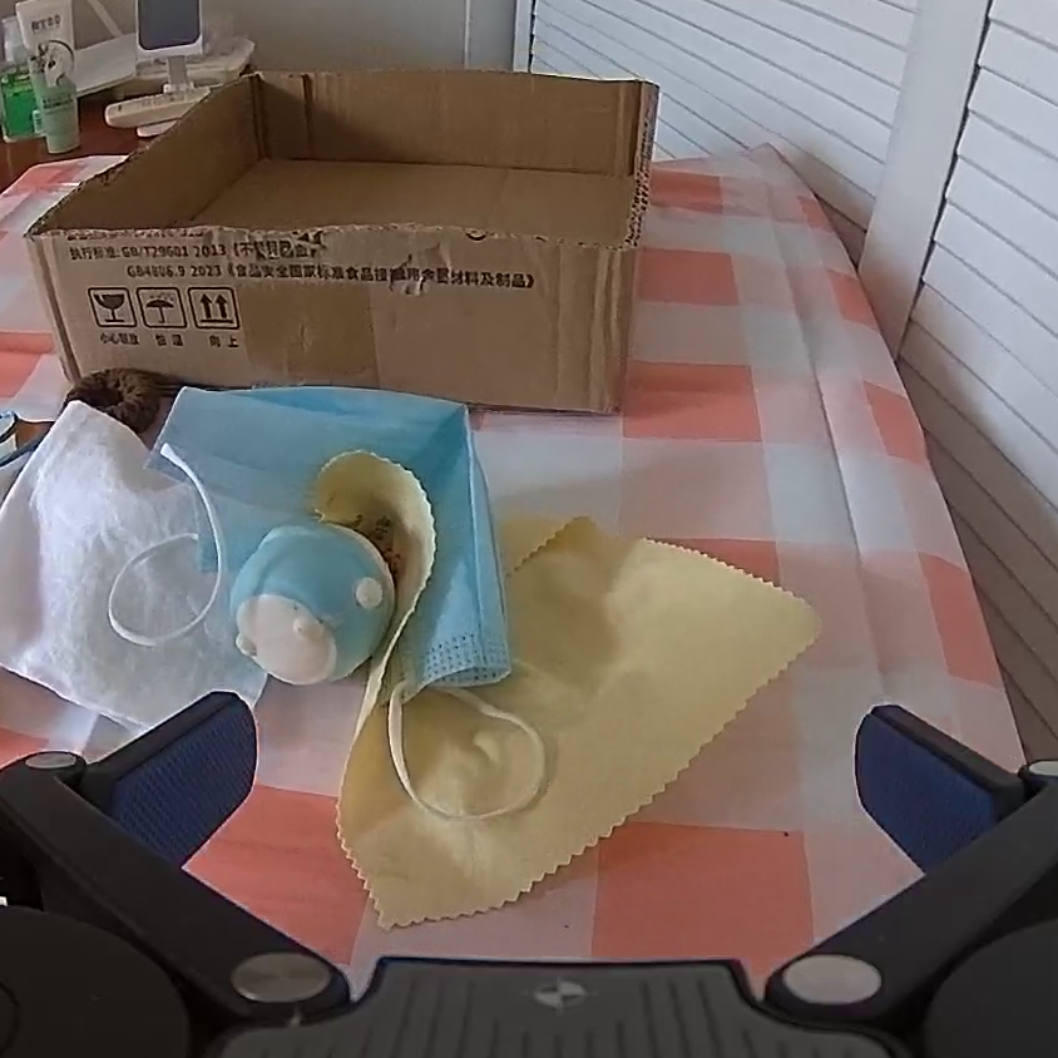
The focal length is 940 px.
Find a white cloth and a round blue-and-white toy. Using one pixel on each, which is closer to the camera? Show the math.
White cloth: pixel (85, 505), depth ≈ 27.6 cm
Round blue-and-white toy: pixel (315, 591), depth ≈ 24.9 cm
Depths: 24.9 < 27.6
Closer: round blue-and-white toy
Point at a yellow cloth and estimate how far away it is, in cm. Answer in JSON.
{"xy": [642, 647], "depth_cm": 27.2}
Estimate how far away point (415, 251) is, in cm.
32.8
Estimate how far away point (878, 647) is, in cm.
28.8
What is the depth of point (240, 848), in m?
0.226
